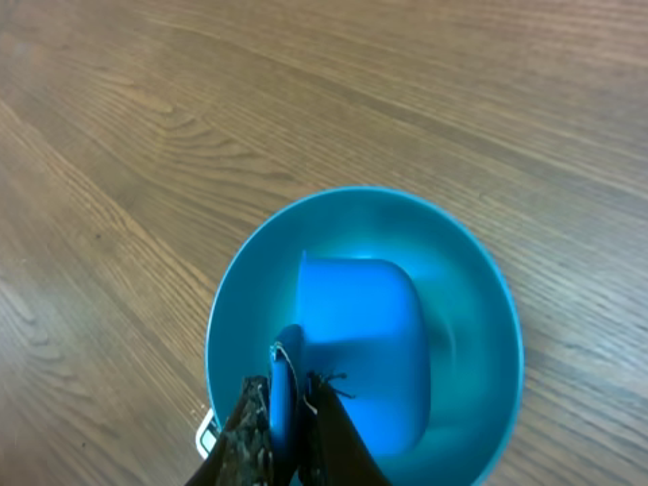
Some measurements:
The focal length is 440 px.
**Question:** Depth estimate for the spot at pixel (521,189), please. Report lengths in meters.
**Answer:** 0.304 meters, roughly.

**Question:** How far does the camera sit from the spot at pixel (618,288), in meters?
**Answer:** Approximately 0.267 meters.

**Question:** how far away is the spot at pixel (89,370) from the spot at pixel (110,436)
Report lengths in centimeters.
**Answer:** Around 7.0 centimeters, point to point.

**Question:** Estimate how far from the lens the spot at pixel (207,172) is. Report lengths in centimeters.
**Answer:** Around 42.5 centimeters.

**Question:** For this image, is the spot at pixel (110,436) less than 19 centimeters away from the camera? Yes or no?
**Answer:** No.

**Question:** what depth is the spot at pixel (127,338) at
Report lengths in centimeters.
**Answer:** The depth is 41.4 centimeters.

